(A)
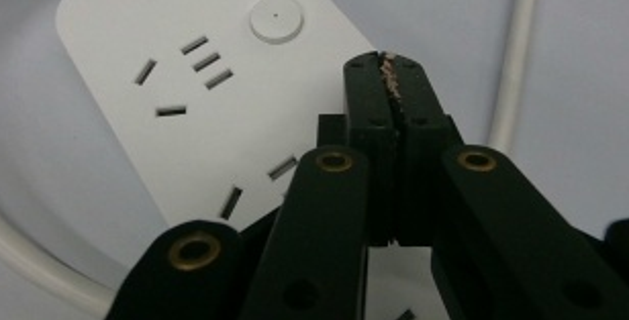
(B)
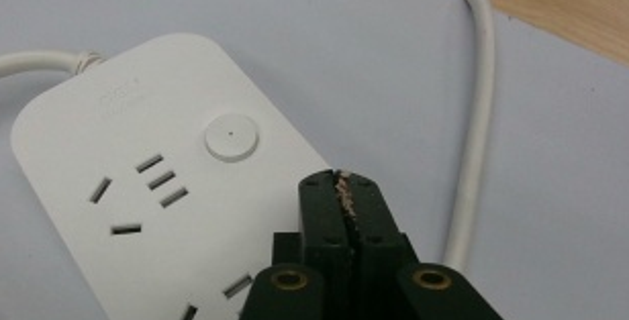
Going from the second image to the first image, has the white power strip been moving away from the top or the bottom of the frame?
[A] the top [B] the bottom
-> [B] the bottom
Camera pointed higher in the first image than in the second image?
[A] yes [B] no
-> [B] no
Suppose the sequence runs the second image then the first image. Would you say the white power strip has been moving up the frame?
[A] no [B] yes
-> [B] yes
